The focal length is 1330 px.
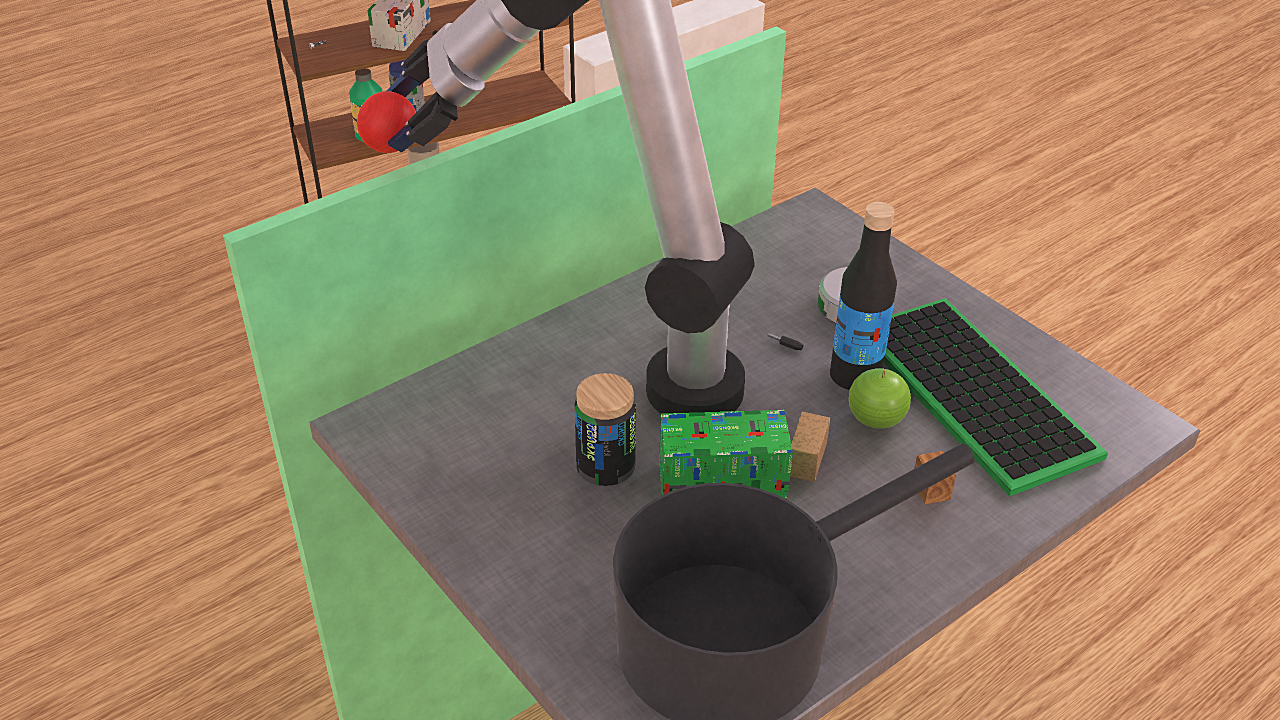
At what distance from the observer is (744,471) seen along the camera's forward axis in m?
1.36

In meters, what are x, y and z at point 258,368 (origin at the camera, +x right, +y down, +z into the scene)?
(-0.440, 0.010, 1.534)

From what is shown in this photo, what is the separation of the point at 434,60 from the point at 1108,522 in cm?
177.9

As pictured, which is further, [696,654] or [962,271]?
[962,271]

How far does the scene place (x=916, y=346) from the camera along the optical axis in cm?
156.8

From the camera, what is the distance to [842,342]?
59.07 inches

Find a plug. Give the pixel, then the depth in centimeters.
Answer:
(788, 342), 158.4 centimeters

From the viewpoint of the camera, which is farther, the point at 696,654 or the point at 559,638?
the point at 559,638

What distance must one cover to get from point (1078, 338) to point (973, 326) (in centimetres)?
158.0

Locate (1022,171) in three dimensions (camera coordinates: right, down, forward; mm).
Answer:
(1036, -510, 3598)

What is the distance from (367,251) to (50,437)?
158.1 cm

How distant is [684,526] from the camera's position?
4.215ft

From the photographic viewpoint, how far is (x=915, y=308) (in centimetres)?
162.8

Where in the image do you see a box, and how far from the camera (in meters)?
(725, 450), 1.351 meters

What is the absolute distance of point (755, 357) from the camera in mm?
1577

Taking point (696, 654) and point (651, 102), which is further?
point (651, 102)

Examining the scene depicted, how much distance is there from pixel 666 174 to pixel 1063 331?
6.583 feet

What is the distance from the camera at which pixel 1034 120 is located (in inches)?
149.74

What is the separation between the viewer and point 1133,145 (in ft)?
12.15
